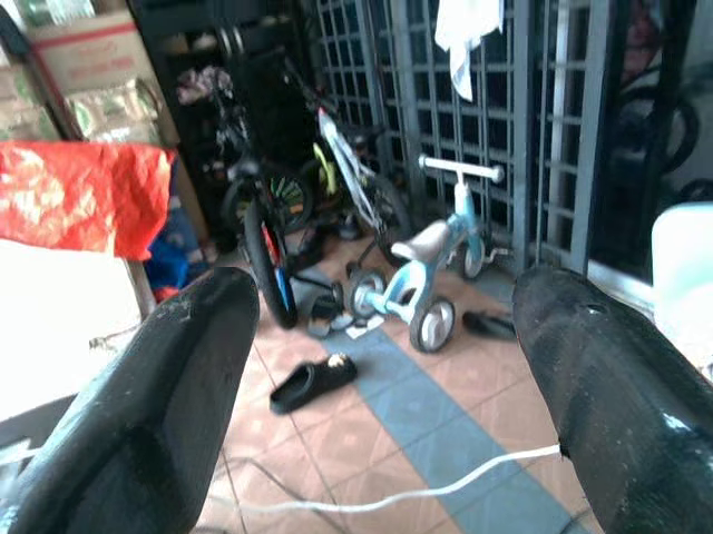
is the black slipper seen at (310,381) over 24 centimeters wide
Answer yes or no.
no

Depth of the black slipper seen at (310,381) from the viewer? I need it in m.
1.216 meters from the camera.

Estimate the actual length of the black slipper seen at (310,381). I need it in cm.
I'd say 24.2 centimeters.

